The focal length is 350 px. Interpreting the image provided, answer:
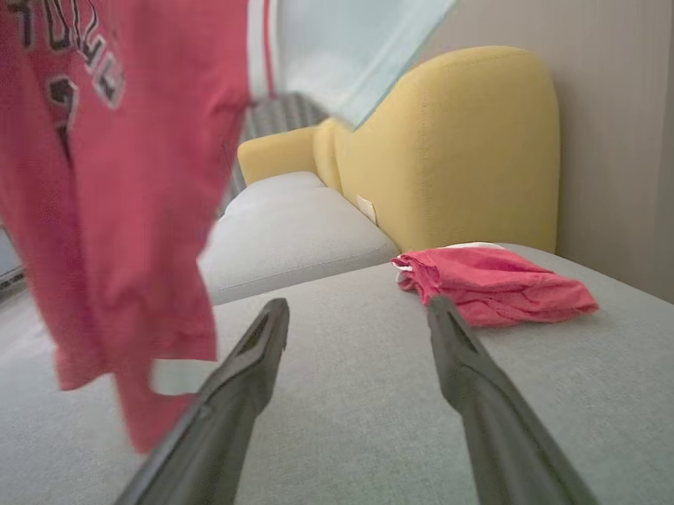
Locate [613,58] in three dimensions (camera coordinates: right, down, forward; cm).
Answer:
(43.8, -30.9, 53.4)

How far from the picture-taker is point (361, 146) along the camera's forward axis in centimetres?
105.2

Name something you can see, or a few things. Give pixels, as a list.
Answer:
- hanging garment (107, 196)

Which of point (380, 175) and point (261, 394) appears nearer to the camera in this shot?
point (261, 394)

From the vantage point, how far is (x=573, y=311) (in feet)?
0.997

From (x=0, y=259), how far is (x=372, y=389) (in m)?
3.268

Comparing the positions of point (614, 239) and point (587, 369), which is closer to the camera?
point (587, 369)

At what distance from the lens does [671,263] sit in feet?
1.824

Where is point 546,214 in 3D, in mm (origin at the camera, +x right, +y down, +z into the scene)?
(427, -77, 688)

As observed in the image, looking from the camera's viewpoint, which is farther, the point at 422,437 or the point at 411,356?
the point at 411,356

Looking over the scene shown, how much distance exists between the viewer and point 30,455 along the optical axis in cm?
27.5

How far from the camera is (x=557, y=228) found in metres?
0.727

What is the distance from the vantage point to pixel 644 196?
0.530 metres

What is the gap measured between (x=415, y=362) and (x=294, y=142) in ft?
9.299

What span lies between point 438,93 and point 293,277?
0.437 meters

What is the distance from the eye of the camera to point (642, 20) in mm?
477

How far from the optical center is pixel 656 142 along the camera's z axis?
0.496 m

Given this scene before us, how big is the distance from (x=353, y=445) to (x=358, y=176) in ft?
3.478
